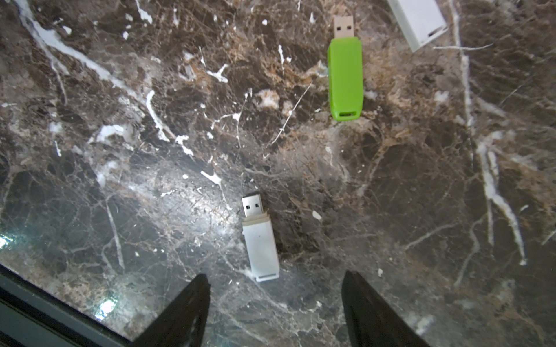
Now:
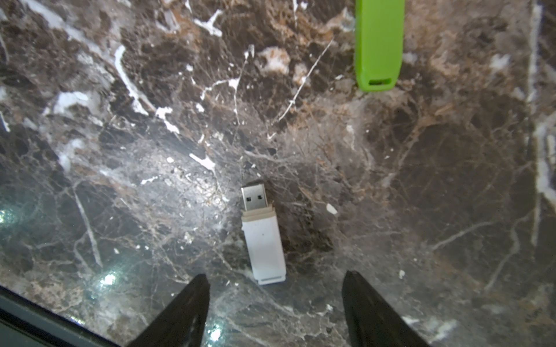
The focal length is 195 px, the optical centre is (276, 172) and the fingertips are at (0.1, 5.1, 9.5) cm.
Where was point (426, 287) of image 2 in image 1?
[403, 284]
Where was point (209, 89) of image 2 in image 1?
[217, 121]
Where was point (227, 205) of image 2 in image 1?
[230, 213]
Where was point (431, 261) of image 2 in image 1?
[405, 260]
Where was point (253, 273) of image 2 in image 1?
[252, 272]
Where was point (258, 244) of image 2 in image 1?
[256, 245]
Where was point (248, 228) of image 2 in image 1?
[247, 231]
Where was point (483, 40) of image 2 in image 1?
[426, 81]
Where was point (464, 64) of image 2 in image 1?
[414, 98]
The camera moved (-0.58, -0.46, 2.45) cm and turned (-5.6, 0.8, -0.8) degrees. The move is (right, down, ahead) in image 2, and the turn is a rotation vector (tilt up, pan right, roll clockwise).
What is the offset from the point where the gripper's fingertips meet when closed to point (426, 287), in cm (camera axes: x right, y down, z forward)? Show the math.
Same point in image 1: (403, 284)
Lens distortion: small
With the camera's turn undone = (403, 284) rotated by (5.6, -0.8, 0.8) degrees = (392, 261)
Disparity in x = 392 − 426 = -34 px
Pixels from centre = 392 − 276 = 116 px
Depth = (focal length × move right − pixels from centre × move ahead) / disparity = (195 × (-0.58) − 116 × 2.45) / (-34) = (-113.1 − 284.2) / (-34) = -397.3 / (-34) = 11.7 cm
Right of the camera ≈ 9.1 cm
Down from the camera ≈ 6.5 cm
Offset = (right, down, depth) − fingertips = (9.1, 6.5, 11.7) − (0.1, 5.1, 9.5) = (9.0, 1.4, 2.2) cm
Would closing now pinch that exact spot? no
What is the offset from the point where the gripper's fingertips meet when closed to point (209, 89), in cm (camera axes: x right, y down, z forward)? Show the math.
Same point in image 1: (217, 121)
Lens distortion: small, but non-square pixels can throw off triangulation
Depth by eye ≈ 9.8 cm
Right of the camera ≈ -3.4 cm
Down from the camera ≈ -3.9 cm
Offset = (right, down, depth) − fingertips = (-3.4, -3.9, 9.8) − (0.1, 5.1, 9.5) = (-3.5, -9.0, 0.3) cm
Would closing now pinch that exact spot? no
